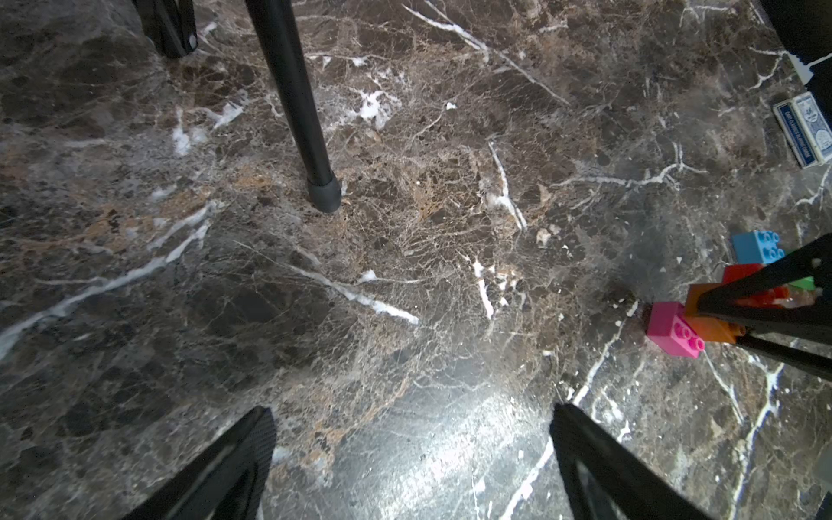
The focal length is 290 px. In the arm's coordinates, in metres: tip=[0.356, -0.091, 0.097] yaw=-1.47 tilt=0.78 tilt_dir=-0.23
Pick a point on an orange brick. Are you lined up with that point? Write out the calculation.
Orange brick: pixel (712, 329)
Where the gripper would land, going straight down: (366, 380)
Gap right in the picture ~ 0.263 m
Gap up in the picture ~ 0.026 m
Picture right, in the arm's axes = (cos(yaw), sin(yaw)) = (cos(-1.47), sin(-1.47)) = (0.101, -0.995)
Picture up, in the arm's axes = (-sin(yaw), cos(yaw)) = (0.995, 0.101)
Move = gap right * picture right + gap up * picture up = 0.263 * (0.101, -0.995) + 0.026 * (0.995, 0.101) = (0.052, -0.259) m
Target = tip + move = (0.356, -0.091) + (0.052, -0.259) = (0.408, -0.350) m
Distance to move = sqrt(0.052**2 + (-0.259)**2) = 0.264 m
Lined up (within 0.02 m)? 0.264 >= 0.02, so no
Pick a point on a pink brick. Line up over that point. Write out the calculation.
Pink brick: pixel (671, 334)
Where the gripper would land, going straight down: (366, 380)
Gap right in the picture ~ 0.243 m
Gap up in the picture ~ 0.023 m
Picture right, in the arm's axes = (cos(yaw), sin(yaw)) = (cos(-1.47), sin(-1.47)) = (0.101, -0.995)
Picture up, in the arm's axes = (-sin(yaw), cos(yaw)) = (0.995, 0.101)
Move = gap right * picture right + gap up * picture up = 0.243 * (0.101, -0.995) + 0.023 * (0.995, 0.101) = (0.047, -0.239) m
Target = tip + move = (0.356, -0.091) + (0.047, -0.239) = (0.403, -0.330) m
Distance to move = sqrt(0.047**2 + (-0.239)**2) = 0.244 m
Lined up before the move (within 0.02 m)? 0.244 >= 0.02, so no
